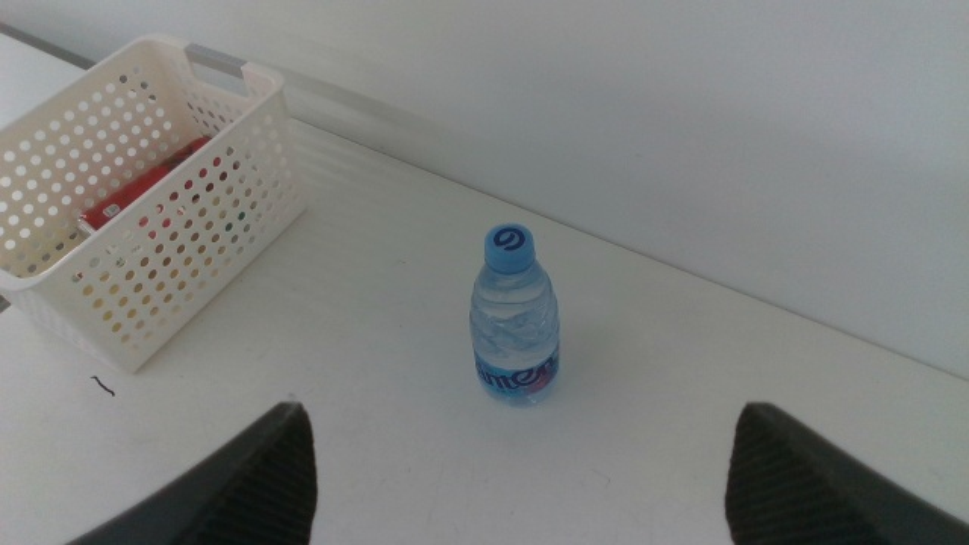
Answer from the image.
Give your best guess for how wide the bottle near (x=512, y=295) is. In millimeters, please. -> Approx. 62 millimeters.
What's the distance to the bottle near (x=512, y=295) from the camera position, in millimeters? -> Approx. 452 millimeters.
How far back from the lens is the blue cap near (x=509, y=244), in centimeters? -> Approx. 43.0 centimeters.
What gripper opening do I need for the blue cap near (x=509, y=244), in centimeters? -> Approx. 3.1 centimeters.
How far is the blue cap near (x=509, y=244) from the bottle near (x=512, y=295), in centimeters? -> Approx. 4.0 centimeters.
